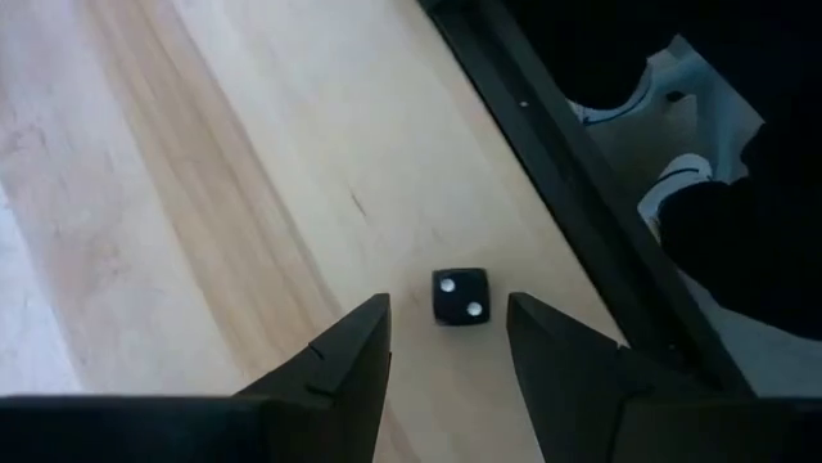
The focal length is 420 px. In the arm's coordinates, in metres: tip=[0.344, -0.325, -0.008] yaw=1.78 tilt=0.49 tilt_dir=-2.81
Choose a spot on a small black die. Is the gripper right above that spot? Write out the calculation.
Small black die: at (457, 283)
Where the gripper would land: (453, 308)
Offset right in the picture ≈ 0.001 m
Offset up in the picture ≈ 0.006 m
Picture right, in the arm's axes = (cos(yaw), sin(yaw)) = (cos(1.78), sin(1.78)) = (-0.208, 0.978)
Picture up, in the arm's axes = (-sin(yaw), cos(yaw)) = (-0.978, -0.208)
Move = offset right · picture right + offset up · picture up = 0.001 · (-0.208, 0.978) + 0.006 · (-0.978, -0.208) = (-0.006, 0.000) m
Goal = tip + move = (0.344, -0.325) + (-0.006, 0.000) = (0.338, -0.325) m
Length of the move = √((-0.006)² + 0.000²) = 0.006 m
Lined up (within 0.02 m)? 0.006 < 0.02, so yes
